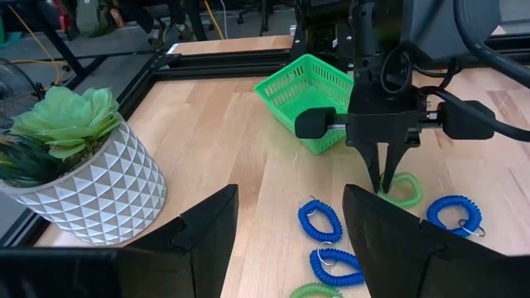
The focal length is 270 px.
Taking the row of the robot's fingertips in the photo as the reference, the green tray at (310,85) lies above it.
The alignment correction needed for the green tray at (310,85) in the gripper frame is 6.5 cm to the right and 0.3 cm up.
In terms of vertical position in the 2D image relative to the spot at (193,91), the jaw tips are further down.
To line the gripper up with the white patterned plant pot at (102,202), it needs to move 18.5 cm to the left.
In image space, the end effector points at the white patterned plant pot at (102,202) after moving down.
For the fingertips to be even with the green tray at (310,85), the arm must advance 39.1 cm.
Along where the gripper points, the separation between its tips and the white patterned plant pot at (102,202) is 14.9 cm.
